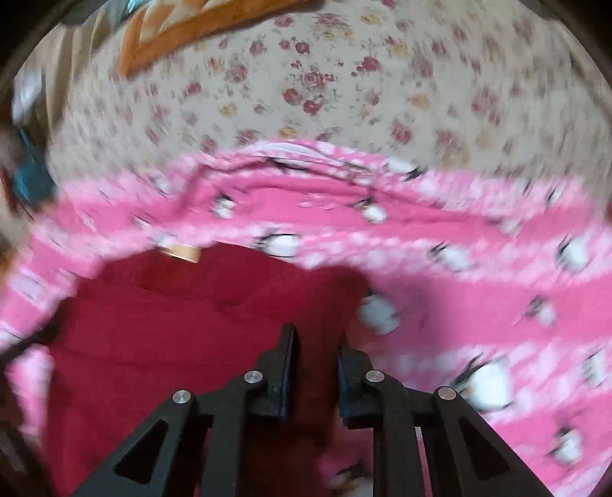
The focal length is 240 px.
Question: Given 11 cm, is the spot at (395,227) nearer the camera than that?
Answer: No

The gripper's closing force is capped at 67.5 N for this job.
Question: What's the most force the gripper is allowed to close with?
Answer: The closing force is capped at 67.5 N.

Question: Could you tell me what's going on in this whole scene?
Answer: A black two-fingered gripper is at a dark red piece of fabric that looks like a garment. The fabric is on a pink blanket printed with penguins, and behind that is a pale cloth with a floral print. Part of an orange-edged item shows at the top, and a bluish object is blurred at the left.

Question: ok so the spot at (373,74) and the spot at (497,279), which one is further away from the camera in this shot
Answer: spot at (373,74)

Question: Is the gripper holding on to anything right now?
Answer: Yes, its black fingers appear to be pinching a piece of dark red cloth.

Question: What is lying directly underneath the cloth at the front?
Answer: A pink blanket with a penguin pattern is under it.

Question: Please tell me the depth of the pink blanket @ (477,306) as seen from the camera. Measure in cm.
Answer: 17.0

